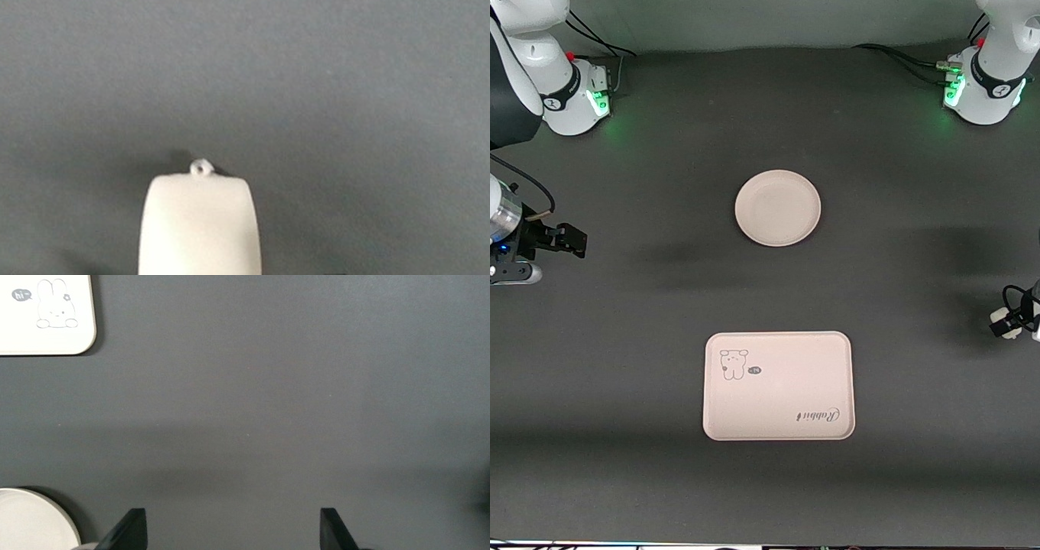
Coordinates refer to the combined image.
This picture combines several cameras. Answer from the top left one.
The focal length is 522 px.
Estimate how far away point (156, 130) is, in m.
0.179
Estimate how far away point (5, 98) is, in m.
0.180
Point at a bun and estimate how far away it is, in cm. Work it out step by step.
Position in the image: (197, 272)
Opposite edges: (139, 266), (260, 266)
Apparent size = 260 − 139 = 121 px
Actual size ≈ 3.5 cm
Distance from the camera = focal length × actual size / apparent size = 522 × 3.5 / 121 = 15.1 cm
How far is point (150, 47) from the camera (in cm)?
17.4
